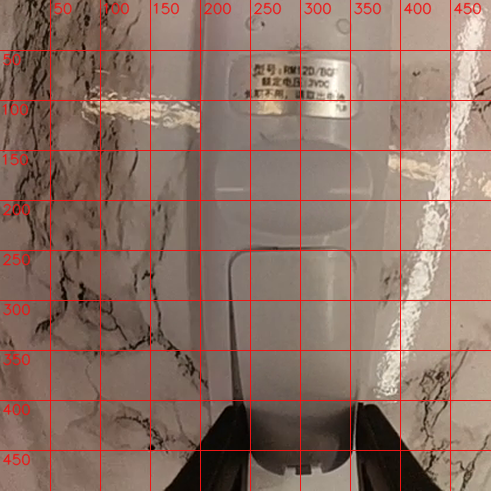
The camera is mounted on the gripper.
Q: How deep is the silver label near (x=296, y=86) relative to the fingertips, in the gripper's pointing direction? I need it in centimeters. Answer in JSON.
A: {"answer_cm": 1.7}
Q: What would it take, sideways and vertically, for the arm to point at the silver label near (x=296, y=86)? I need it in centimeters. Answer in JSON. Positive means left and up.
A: {"left_cm": 0.1, "up_cm": 7.9}
